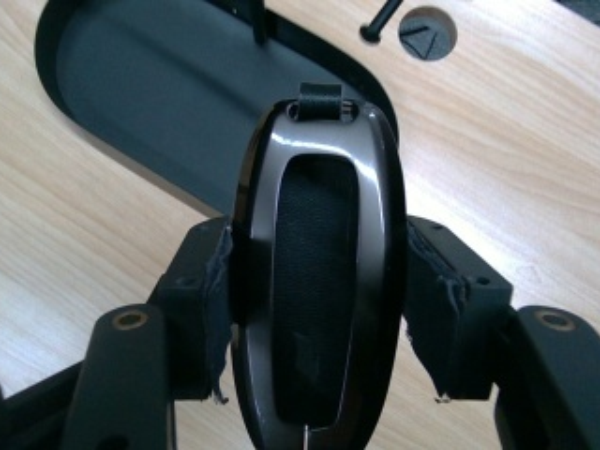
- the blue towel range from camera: No blue towel visible
- farther of the spot at pixel (582, 338) and the glossy black oval key fob: The glossy black oval key fob
